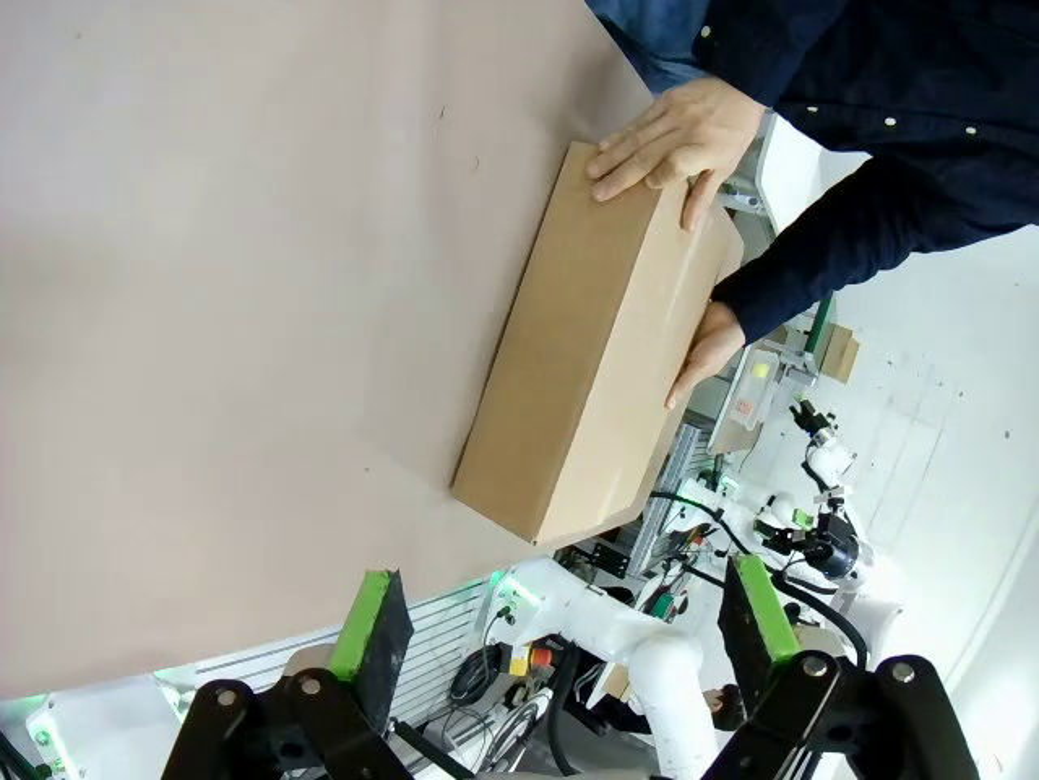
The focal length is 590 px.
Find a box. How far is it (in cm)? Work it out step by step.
Pixel: (572, 434)
Edge pixels: (527, 540), (659, 190)
Size in the image = √((659 - 527)² + (540 - 190)²) = 374 px
Real size ≈ 32.0 cm
Distance = focal length · real size / size in the image = 590 · 32.0 / 374 = 50.5 cm
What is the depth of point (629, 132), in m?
0.45
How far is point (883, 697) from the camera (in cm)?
8.1
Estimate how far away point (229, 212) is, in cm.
28.2
